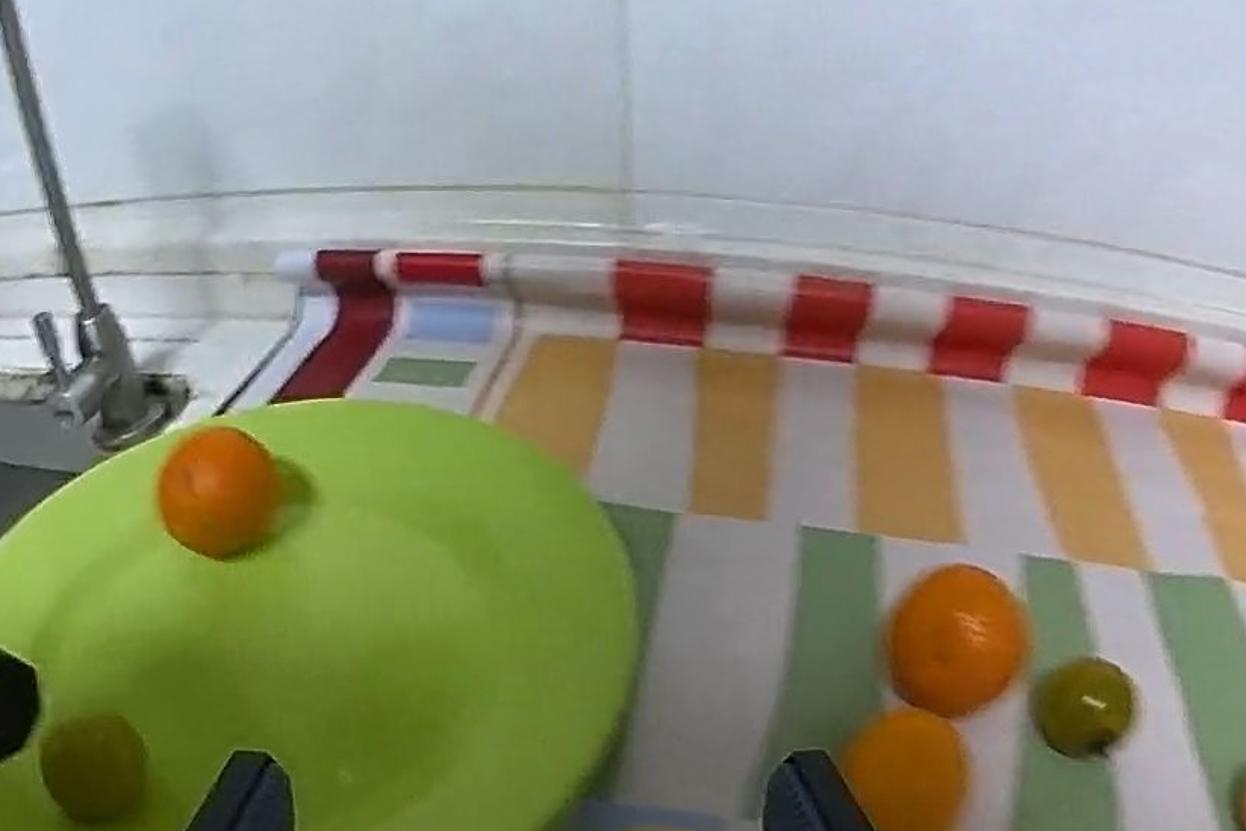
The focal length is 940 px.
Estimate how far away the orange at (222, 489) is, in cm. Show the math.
Real size ≈ 4.3 cm
Endpoints: (187, 549), (253, 438)
Size in pixels = √((253 - 187)² + (549 - 438)²) = 129 px
Depth = focal length · real size / size in pixels = 940 · 4.3 / 129 = 31.3 cm
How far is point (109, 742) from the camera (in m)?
0.219
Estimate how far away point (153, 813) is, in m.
0.225
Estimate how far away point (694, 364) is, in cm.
38.4
